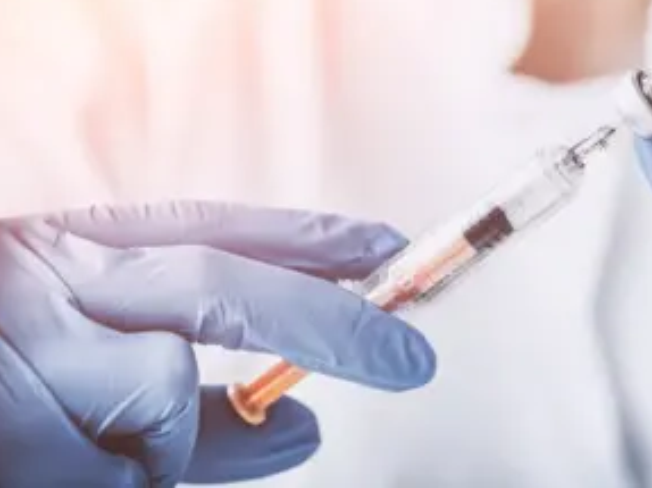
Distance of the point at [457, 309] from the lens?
Estimated at 49.6 cm.
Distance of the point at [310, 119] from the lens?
Estimated at 50.3 cm.
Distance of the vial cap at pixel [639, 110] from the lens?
Estimated at 48.1 cm.
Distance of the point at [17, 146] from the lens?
Estimated at 50.0 cm.
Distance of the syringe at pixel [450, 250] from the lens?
Estimated at 48.7 cm.
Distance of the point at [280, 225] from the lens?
Estimated at 49.9 cm.
